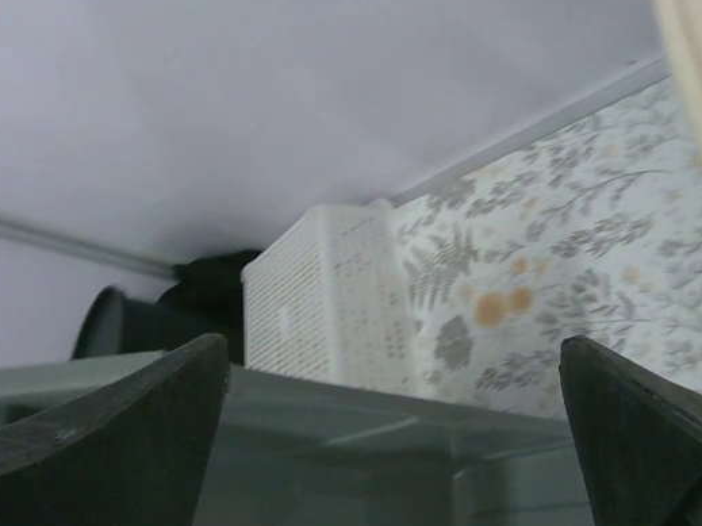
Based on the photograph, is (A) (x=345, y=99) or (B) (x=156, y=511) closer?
(B) (x=156, y=511)

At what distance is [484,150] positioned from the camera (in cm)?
69.6

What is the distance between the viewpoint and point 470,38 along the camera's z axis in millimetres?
548

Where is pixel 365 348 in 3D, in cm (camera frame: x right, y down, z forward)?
(1.9, 9.8, 67.6)

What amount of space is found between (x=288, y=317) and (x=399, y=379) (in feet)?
0.55

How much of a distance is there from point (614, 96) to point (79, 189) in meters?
0.71

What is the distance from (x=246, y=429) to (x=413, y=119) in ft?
1.38

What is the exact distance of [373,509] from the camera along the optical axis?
501 mm

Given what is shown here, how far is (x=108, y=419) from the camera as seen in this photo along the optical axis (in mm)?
91

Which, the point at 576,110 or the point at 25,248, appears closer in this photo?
the point at 576,110

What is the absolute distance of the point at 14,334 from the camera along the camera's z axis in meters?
0.93

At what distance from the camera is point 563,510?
0.49 m

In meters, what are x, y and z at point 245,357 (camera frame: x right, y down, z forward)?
(-0.151, 0.137, 0.862)

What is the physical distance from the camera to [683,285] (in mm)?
465

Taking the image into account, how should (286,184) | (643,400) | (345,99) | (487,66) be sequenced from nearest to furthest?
1. (643,400)
2. (487,66)
3. (345,99)
4. (286,184)

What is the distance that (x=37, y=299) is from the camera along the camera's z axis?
3.147ft

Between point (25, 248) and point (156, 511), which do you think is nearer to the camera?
point (156, 511)

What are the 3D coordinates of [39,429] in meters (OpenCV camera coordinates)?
(-0.045, 0.024, 0.088)

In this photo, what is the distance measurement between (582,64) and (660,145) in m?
0.12

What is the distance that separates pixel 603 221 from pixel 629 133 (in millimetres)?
89

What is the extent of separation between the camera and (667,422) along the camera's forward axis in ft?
0.28

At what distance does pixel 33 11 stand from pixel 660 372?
632 mm

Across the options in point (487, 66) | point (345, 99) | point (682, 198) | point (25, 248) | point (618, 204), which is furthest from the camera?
point (25, 248)
